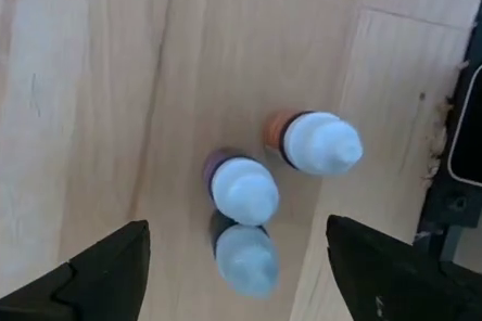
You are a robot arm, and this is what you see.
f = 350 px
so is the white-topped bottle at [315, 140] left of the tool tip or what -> nope
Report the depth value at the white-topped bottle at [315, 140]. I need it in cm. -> ~9.1 centimetres
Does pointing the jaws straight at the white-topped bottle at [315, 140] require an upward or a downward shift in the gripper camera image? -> up
